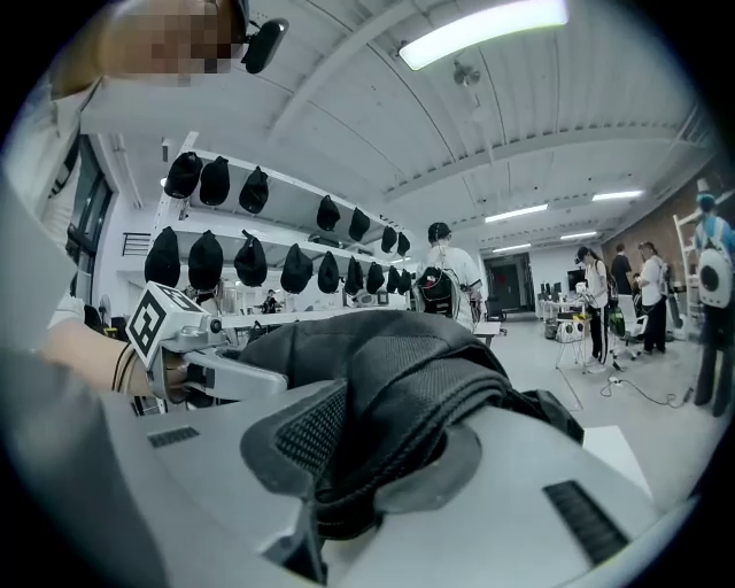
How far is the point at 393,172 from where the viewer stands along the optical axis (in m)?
2.182

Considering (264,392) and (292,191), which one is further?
(292,191)

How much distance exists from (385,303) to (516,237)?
4.948 meters

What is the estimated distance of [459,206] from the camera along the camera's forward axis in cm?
302.5

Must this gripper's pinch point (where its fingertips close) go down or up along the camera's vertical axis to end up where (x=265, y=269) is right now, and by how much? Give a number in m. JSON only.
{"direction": "up", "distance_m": 0.182}

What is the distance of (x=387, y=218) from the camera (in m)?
3.064

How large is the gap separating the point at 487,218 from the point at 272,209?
11.296ft

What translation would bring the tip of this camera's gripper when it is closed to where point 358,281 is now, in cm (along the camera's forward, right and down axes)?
(111.7, -3.7, -15.0)

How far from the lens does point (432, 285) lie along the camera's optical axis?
46.67 inches

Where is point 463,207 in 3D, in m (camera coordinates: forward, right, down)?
(3.053, 2.019, -1.816)

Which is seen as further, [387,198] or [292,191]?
[387,198]

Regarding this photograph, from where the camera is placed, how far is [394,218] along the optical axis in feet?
10.511

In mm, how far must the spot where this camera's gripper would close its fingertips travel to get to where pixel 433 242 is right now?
1426

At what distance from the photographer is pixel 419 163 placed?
1.989 meters

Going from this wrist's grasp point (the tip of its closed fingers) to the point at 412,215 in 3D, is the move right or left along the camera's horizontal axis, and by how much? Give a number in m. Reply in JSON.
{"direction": "right", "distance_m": 1.029}

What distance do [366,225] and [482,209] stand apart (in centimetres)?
331.0

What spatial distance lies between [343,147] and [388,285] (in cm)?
174.6

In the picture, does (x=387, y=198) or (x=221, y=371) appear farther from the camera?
(x=387, y=198)

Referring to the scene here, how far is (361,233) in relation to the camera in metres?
1.327

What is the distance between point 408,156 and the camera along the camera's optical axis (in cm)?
187.2

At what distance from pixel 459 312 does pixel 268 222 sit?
171.9 centimetres

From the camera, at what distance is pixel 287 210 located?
4.086ft

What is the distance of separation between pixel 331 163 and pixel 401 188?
1151 mm

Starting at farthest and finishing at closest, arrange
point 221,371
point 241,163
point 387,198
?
point 387,198
point 241,163
point 221,371

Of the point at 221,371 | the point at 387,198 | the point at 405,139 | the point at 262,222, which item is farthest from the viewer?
the point at 387,198

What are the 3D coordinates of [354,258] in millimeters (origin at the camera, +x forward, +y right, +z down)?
(1259, -79, -271)

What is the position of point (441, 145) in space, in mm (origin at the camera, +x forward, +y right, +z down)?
(1631, 942, -1853)
